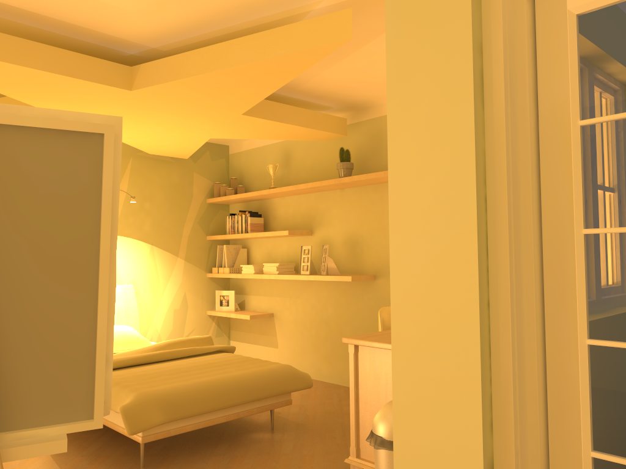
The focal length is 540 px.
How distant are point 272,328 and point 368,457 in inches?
114

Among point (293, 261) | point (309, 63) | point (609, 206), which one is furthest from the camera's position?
point (293, 261)

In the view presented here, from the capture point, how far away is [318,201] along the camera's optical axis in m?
5.03

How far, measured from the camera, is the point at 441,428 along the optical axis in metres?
1.75

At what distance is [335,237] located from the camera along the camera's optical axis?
16.0ft

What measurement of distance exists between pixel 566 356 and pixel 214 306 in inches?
182

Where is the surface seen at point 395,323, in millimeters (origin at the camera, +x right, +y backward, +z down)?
(286, -1886, 310)

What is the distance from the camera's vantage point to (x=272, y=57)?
109 inches

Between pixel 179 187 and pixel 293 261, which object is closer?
pixel 293 261

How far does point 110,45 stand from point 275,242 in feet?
8.80

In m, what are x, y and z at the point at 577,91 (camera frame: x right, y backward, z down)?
(0.81, -1.65, -0.44)

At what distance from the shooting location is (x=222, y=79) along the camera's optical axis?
122 inches

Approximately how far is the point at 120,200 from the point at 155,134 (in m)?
1.04

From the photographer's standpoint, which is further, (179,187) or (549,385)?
(179,187)

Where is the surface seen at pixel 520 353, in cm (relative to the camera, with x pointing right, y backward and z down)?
(64, -167, 37)

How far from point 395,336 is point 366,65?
2264mm

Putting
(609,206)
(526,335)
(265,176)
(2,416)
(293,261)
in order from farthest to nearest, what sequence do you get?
(265,176), (293,261), (526,335), (609,206), (2,416)

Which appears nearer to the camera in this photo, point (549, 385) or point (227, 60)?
point (549, 385)

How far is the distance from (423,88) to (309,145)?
3362 mm

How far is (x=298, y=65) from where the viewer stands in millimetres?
2888

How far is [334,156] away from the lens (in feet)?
16.1

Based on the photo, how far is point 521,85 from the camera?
5.67 ft

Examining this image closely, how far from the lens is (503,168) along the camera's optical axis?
1674mm
